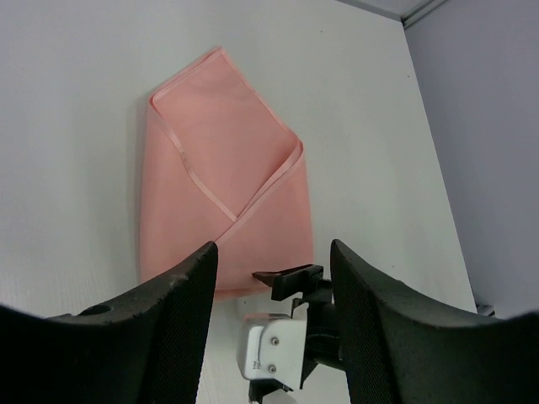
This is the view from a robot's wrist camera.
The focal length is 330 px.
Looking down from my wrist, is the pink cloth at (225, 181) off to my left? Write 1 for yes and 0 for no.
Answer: 1
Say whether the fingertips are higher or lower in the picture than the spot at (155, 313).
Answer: higher
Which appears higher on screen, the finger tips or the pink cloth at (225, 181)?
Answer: the pink cloth at (225, 181)
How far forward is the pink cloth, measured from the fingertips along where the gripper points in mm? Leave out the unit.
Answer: 216
